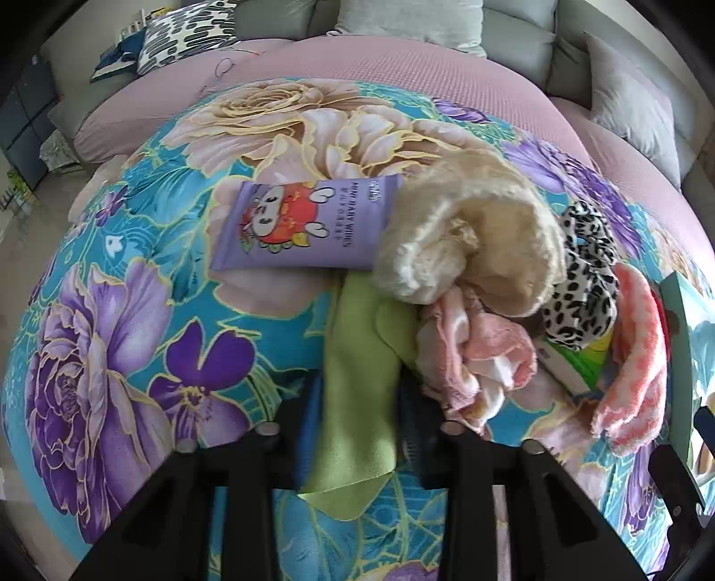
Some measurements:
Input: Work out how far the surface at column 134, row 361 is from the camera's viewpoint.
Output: 11.9cm.
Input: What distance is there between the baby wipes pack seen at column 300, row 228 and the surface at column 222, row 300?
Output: 5.7cm.
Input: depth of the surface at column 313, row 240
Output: 12.9cm.
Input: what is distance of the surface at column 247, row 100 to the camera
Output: 23.2cm.
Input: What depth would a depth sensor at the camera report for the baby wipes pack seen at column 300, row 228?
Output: 13.0cm.
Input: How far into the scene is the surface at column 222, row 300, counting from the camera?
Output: 13.7cm.
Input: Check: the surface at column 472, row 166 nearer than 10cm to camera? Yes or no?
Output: Yes.
